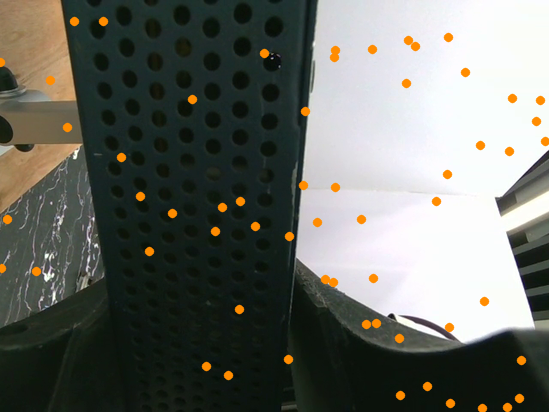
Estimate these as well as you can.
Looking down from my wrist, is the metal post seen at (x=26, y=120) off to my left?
yes
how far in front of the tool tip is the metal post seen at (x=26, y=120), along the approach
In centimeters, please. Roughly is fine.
around 18cm
